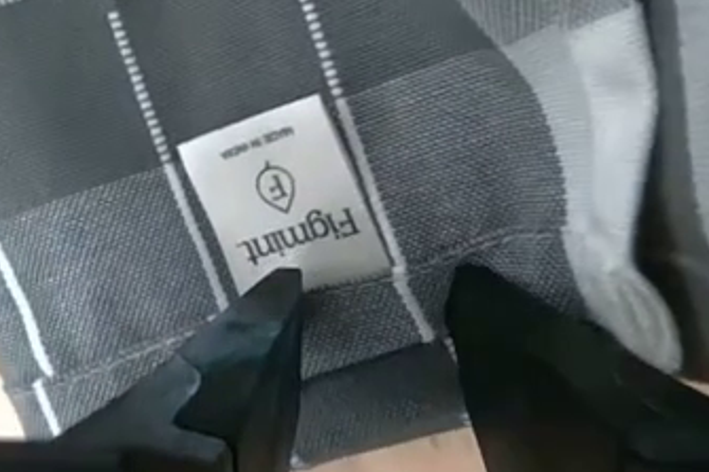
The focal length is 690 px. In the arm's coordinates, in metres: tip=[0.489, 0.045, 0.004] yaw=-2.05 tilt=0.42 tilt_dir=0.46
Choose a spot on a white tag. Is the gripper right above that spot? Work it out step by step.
White tag: at (269, 172)
Going straight down, the gripper lands at: (385, 309)
Error right in the picture ≈ -0.018 m
Error up in the picture ≈ 0.022 m
Picture right, in the arm's axes = (cos(yaw), sin(yaw)) = (cos(-2.05), sin(-2.05)) = (-0.461, -0.887)
Picture up, in the arm's axes = (-sin(yaw), cos(yaw)) = (0.887, -0.461)
Move = error right × picture right + error up × picture up = -0.018 × (-0.461, -0.887) + 0.022 × (0.887, -0.461) = (0.028, 0.006) m
New position = tip + move = (0.489, 0.045) + (0.028, 0.006) = (0.517, 0.051) m
Distance to move = √(0.028² + 0.006²) = 0.029 m
Lined up (within 0.02 m)? 0.029 ≥ 0.02, so no
